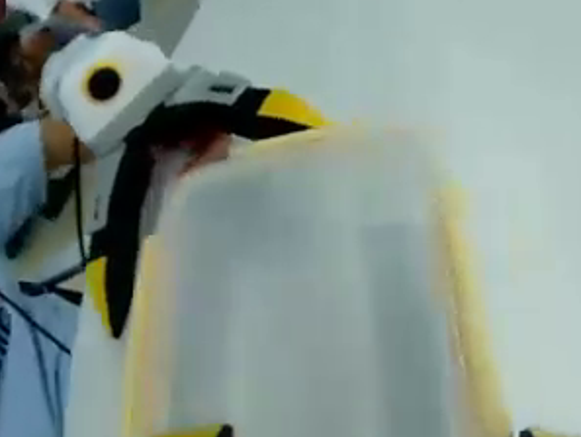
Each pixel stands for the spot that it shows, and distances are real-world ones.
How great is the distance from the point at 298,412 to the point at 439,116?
8.97 inches

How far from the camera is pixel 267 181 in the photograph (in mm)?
302

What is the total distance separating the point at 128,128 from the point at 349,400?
0.709ft

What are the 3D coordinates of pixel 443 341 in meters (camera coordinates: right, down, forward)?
(0.078, 0.064, 0.195)

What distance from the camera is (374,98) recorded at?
321 mm

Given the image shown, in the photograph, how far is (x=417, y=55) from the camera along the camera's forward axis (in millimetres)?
343

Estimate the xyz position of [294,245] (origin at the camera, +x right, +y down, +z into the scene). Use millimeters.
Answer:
(2, 17, 261)

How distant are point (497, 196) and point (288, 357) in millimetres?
160

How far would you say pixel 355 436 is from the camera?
18.2cm

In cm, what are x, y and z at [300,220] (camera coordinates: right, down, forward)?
(0.6, 0.1, 27.1)

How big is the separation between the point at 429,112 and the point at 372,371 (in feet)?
0.647

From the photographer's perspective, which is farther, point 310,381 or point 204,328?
point 204,328

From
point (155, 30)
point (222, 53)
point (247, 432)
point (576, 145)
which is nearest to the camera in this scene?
point (247, 432)

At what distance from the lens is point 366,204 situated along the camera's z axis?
0.859 ft

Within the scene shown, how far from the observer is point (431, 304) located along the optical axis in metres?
0.209

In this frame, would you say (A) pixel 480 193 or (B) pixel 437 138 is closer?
(A) pixel 480 193

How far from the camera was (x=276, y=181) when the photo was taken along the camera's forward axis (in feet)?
0.982

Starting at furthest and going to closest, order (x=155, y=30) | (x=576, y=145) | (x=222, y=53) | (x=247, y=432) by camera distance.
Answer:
(x=155, y=30), (x=222, y=53), (x=576, y=145), (x=247, y=432)

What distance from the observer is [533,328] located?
181 millimetres

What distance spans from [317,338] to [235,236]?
97 millimetres

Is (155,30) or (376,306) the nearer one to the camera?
(376,306)

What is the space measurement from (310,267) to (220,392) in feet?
0.303

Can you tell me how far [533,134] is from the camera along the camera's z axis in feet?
0.831
